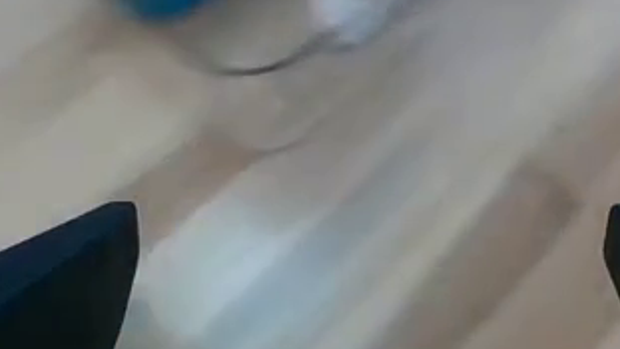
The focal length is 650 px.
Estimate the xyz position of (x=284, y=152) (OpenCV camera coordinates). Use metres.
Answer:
(-0.013, -0.012, 0.327)

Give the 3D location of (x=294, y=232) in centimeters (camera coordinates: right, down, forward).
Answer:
(-0.8, 2.7, 31.4)

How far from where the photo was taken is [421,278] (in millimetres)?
308

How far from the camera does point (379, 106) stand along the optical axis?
0.337m

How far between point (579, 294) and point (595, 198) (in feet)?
0.162

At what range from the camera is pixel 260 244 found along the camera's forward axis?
12.29 inches

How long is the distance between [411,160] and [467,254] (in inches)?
2.10

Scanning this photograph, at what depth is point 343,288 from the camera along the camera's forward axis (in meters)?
0.306

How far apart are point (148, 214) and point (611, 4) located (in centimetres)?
28.1

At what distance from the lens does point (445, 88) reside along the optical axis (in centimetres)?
34.2

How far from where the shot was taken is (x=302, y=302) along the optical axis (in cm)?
30.4

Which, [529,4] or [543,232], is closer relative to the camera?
[543,232]

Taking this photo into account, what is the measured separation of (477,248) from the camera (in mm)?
314

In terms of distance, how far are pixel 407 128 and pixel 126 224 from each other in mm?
245

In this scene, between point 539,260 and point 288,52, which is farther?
point 288,52

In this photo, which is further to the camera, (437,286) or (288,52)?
(288,52)

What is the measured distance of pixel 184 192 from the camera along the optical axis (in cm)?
32.0

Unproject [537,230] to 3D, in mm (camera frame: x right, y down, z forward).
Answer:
(111, 27, 317)

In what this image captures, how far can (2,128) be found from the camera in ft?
1.076

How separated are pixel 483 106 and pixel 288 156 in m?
0.107

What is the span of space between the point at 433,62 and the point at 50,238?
28.6 cm
